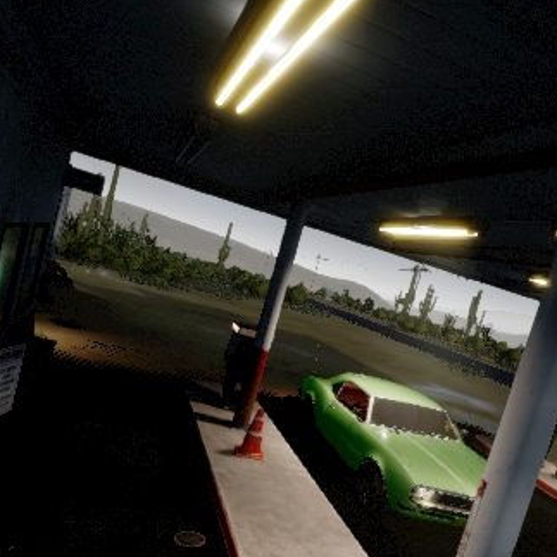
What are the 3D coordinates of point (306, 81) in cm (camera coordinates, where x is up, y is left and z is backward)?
(144, -23, -430)

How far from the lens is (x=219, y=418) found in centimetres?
926

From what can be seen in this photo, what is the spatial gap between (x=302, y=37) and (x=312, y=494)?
223 inches

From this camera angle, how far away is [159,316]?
21.6 metres

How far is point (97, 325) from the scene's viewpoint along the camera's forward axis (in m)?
15.9

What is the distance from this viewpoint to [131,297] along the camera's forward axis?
25.6 meters

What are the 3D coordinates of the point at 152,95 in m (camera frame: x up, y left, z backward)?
(1.90, 1.31, -6.29)

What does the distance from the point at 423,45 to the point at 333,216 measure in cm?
912

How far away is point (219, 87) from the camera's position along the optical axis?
4712 millimetres

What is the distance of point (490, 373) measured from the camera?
34.0 m

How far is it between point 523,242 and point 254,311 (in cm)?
2993

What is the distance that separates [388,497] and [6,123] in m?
6.12

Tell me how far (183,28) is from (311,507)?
206 inches

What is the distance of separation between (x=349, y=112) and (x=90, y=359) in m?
8.93

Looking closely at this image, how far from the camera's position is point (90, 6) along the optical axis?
4.21 metres

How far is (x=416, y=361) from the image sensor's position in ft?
100.0

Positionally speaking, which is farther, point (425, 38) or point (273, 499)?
point (273, 499)

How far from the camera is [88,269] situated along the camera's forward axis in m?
37.7

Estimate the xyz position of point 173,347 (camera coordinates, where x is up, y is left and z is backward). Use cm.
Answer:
(-202, 292, -1579)

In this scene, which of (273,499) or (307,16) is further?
(273,499)
